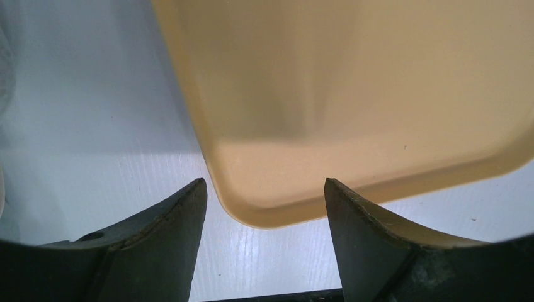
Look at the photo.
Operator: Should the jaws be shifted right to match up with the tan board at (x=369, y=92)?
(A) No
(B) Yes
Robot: B
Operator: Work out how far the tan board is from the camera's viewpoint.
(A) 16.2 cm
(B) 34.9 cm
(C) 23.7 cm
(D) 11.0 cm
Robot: A
